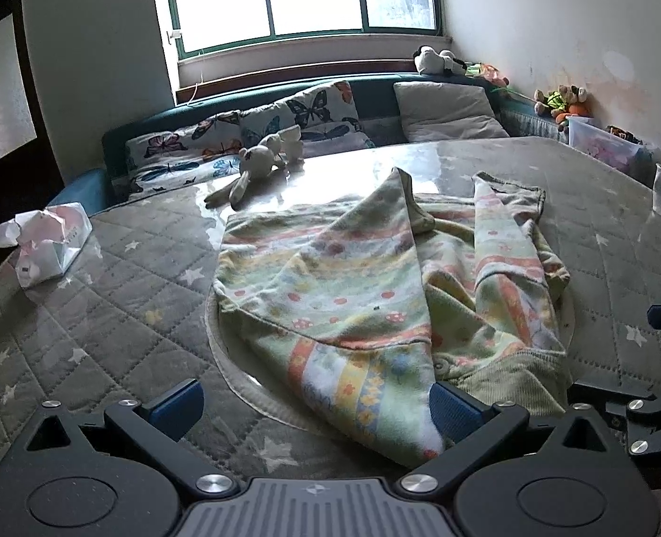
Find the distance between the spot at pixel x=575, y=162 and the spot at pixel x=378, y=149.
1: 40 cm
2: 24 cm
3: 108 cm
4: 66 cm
1
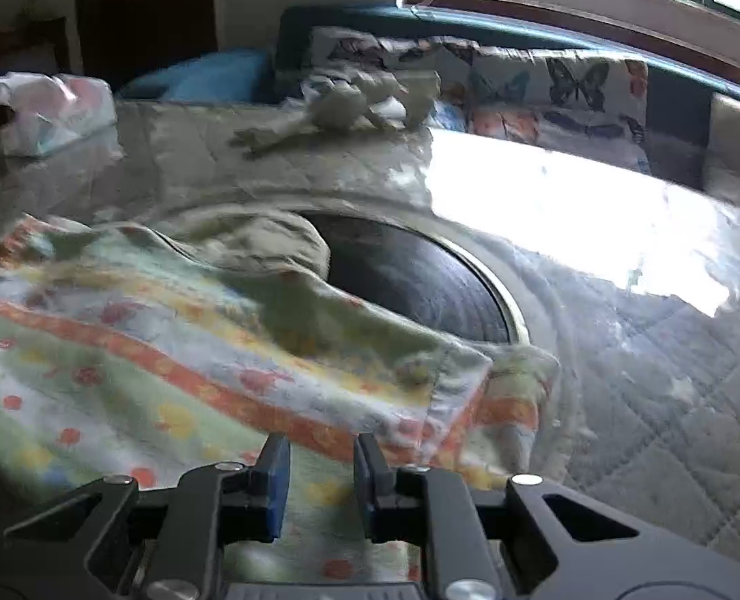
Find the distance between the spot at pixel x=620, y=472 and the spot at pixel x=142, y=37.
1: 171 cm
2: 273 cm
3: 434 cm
2
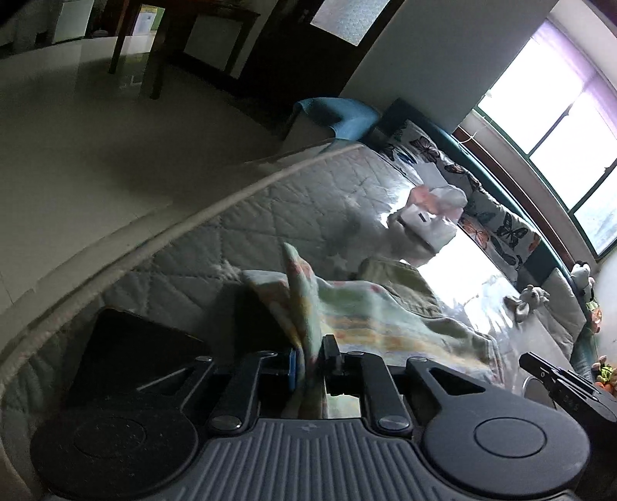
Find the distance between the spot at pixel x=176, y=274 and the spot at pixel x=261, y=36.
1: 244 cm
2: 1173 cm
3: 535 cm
1
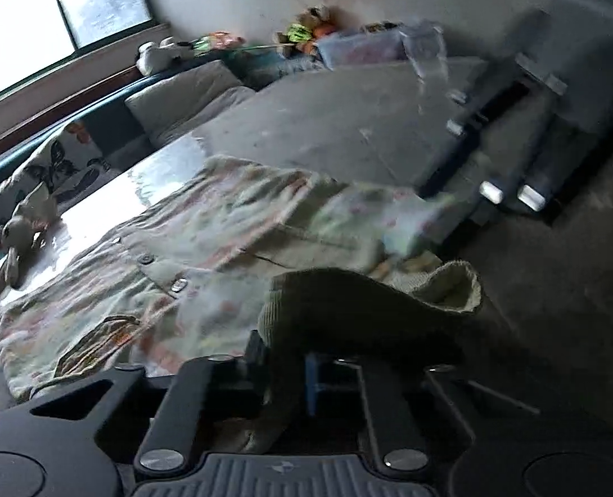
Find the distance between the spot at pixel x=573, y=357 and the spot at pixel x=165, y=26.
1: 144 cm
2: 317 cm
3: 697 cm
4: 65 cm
2
